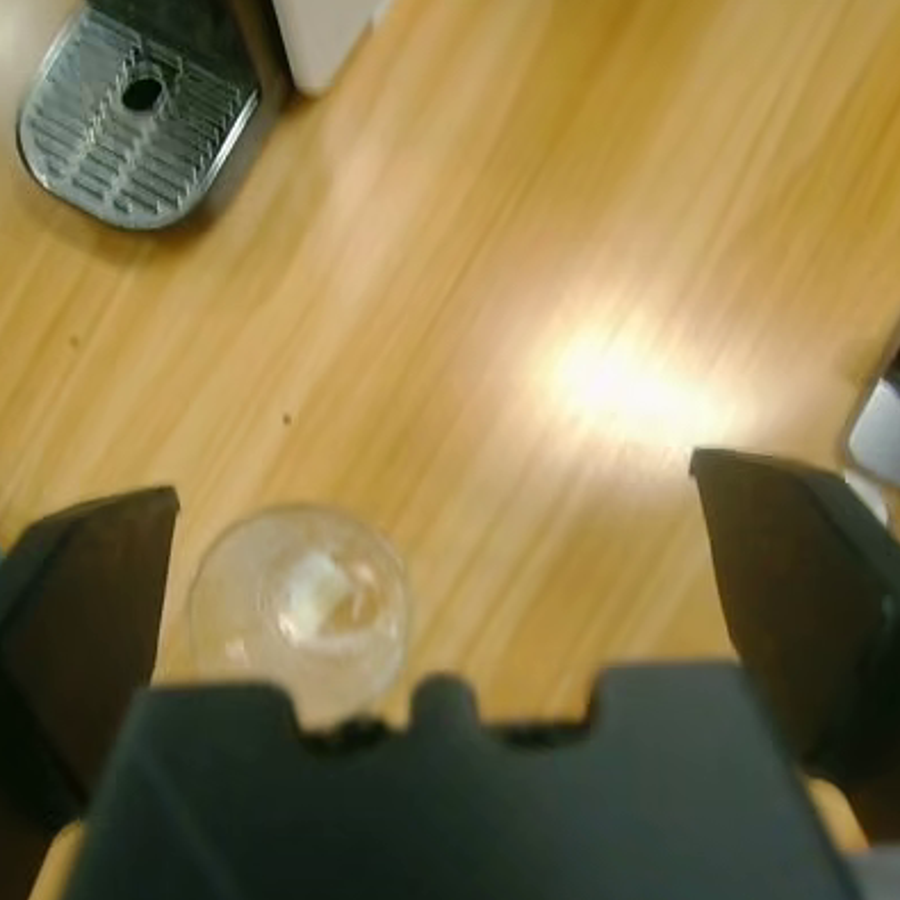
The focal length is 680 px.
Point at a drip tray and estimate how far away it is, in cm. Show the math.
Location: (131, 128)
Edges: (35, 80), (218, 172)
Apparent size = √((218 - 35)² + (172 - 80)²) = 205 px
Physical size ≈ 8.3 cm
Distance from the camera = focal length × physical size / apparent size = 680 × 8.3 / 205 = 27.5 cm
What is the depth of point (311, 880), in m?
0.044
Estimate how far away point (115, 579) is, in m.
0.100
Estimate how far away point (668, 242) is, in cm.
30.1
